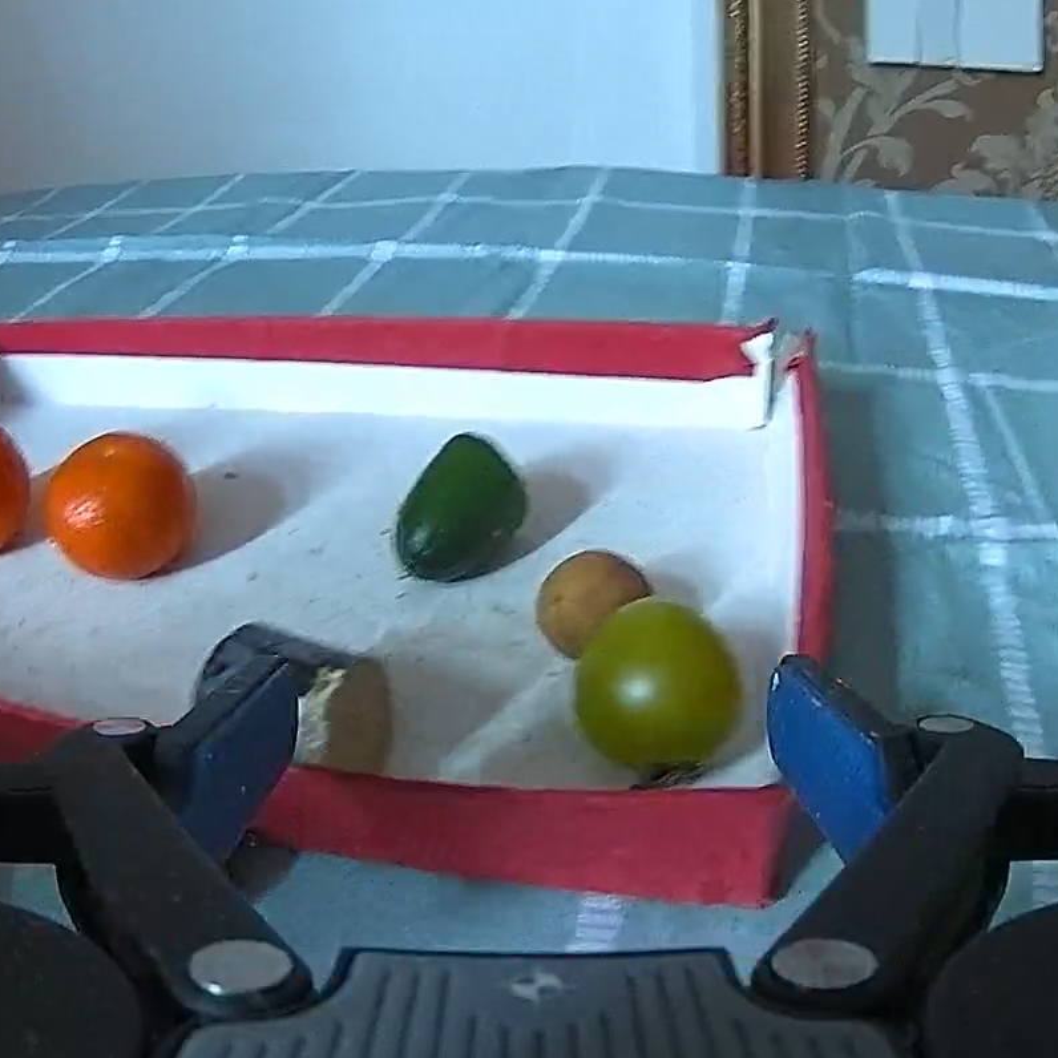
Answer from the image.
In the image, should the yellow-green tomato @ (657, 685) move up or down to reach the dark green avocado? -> Up.
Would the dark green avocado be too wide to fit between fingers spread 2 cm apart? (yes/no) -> Yes.
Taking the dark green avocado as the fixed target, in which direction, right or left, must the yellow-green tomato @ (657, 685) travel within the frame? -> Left.
